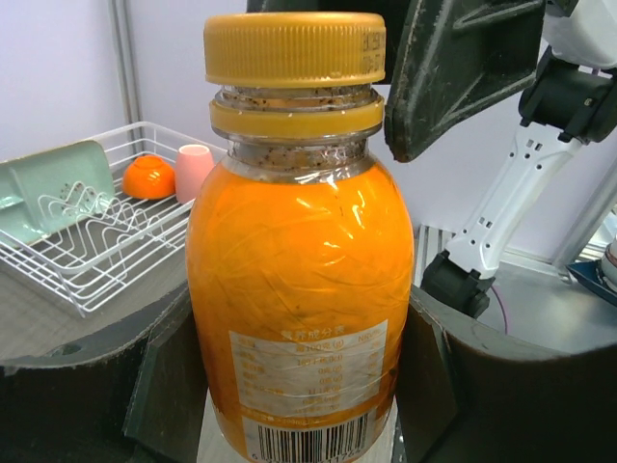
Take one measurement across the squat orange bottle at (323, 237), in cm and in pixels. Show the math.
True size ≈ 5.6 cm
Edge pixels: (188, 237), (412, 237)
Size in the image = 412 − 188 = 224 px
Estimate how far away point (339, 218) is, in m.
0.082
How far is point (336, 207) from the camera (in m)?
0.083
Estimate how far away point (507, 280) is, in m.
0.733
